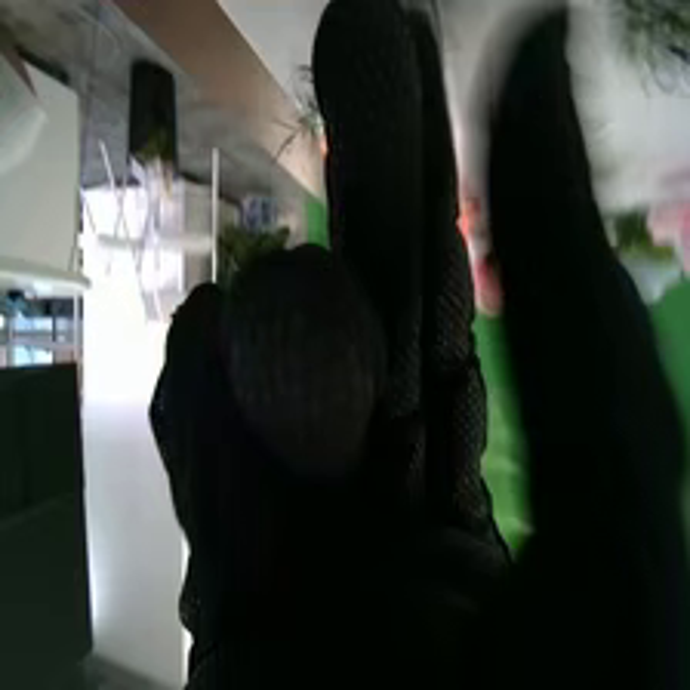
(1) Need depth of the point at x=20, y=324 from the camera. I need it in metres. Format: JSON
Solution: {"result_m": 3.36}
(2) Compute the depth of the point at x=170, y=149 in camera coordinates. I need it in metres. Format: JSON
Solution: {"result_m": 1.72}
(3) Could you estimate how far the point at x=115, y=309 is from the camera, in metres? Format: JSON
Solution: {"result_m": 2.76}
